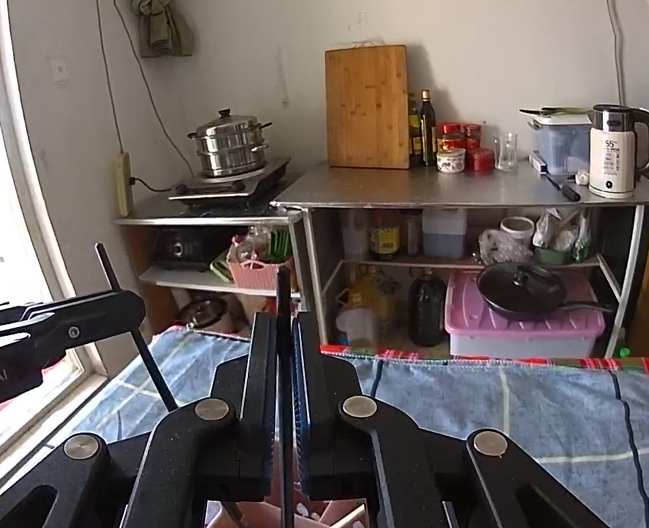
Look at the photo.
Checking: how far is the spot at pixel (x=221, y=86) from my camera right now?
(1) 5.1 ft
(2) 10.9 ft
1
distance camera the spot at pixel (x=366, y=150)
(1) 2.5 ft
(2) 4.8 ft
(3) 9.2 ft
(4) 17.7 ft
2
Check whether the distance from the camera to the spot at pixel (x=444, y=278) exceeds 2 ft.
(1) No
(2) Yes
2
